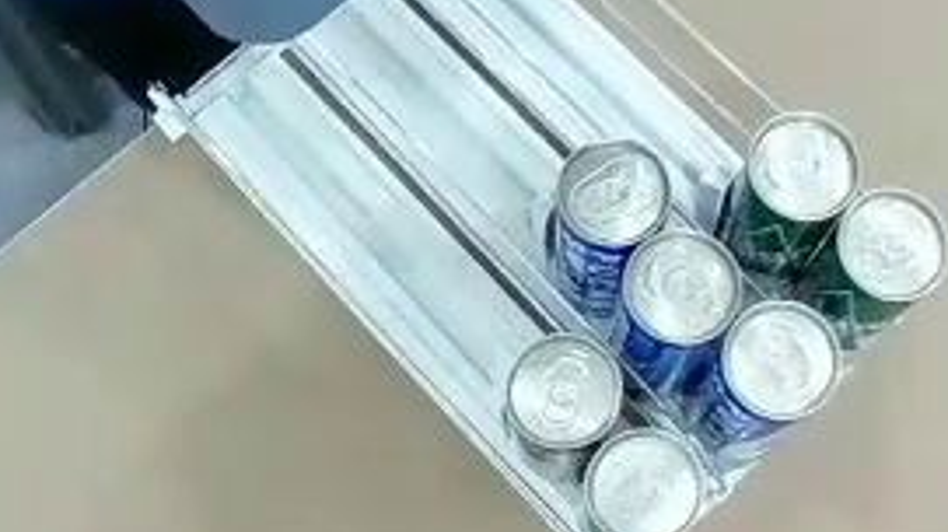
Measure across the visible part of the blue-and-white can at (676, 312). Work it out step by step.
Real size ~ 4.7 cm
Edges: (624, 288), (722, 334)
Apparent size = sqrt((722 - 624)**2 + (334 - 288)**2) = 108 px
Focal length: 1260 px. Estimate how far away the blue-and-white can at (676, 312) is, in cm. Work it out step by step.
Distance from the camera = focal length * real size / apparent size = 1260 * 4.7 / 108 = 54.8 cm
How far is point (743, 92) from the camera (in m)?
0.696
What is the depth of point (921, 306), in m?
0.643
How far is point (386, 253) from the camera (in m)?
0.699
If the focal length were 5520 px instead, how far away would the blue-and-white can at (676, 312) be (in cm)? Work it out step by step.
Distance from the camera = focal length * real size / apparent size = 5520 * 4.7 / 108 = 240.2 cm
